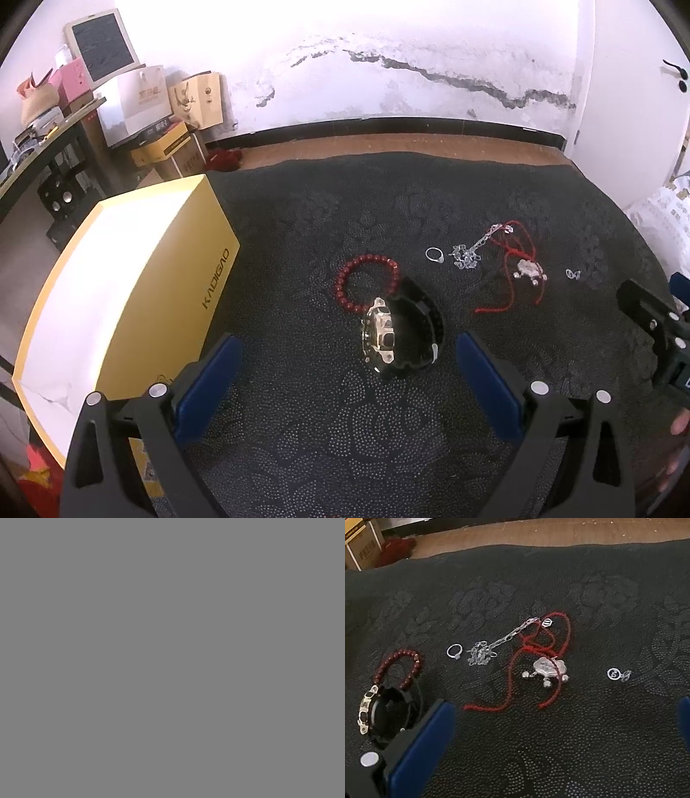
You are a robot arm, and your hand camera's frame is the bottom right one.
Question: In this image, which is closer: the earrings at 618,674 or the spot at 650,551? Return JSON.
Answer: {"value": "earrings at 618,674"}

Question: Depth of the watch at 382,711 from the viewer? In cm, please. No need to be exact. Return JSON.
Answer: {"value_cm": 24}

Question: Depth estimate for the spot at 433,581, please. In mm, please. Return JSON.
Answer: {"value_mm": 416}

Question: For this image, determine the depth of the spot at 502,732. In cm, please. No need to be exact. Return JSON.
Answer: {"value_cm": 24}

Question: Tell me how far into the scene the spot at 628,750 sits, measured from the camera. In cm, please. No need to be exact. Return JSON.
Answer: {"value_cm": 21}

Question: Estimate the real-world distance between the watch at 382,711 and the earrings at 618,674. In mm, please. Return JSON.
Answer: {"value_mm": 235}

